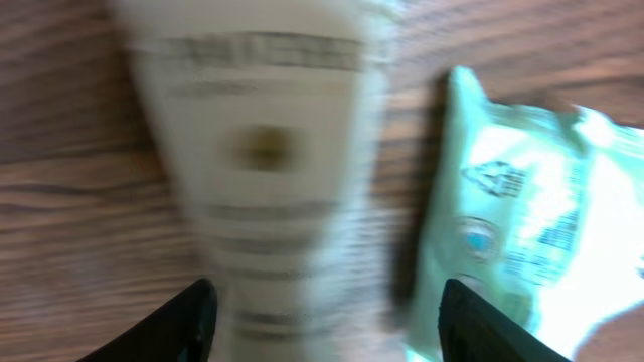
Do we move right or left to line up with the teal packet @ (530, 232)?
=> Right, no doubt.
